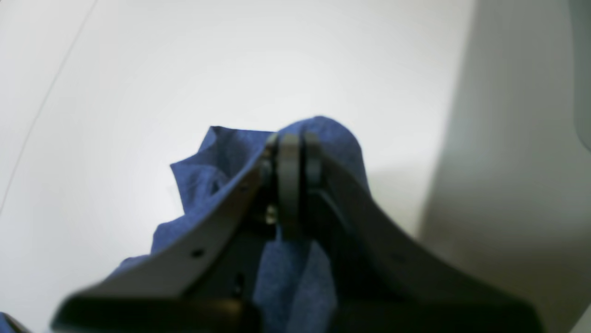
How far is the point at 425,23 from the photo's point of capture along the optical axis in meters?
0.27

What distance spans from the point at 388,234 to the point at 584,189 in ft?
0.97

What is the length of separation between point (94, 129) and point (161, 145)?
0.08 m

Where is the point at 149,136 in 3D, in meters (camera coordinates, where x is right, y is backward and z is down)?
(-0.155, -0.266, -0.032)

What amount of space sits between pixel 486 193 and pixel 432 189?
0.162 feet

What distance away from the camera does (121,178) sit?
0.26 meters

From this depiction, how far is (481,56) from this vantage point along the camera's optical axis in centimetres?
25.9

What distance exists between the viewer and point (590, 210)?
0.745 ft

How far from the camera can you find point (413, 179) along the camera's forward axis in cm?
24.1

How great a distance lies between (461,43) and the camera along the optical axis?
0.26 metres

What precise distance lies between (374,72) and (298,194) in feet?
0.71

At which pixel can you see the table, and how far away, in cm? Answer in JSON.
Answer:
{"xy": [323, 69], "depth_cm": 26.7}

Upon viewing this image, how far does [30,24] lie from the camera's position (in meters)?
0.31

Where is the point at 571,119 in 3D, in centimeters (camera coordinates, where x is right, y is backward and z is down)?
(26.9, -24.3, -4.6)

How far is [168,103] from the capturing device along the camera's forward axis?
0.27m

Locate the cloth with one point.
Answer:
[222,157]
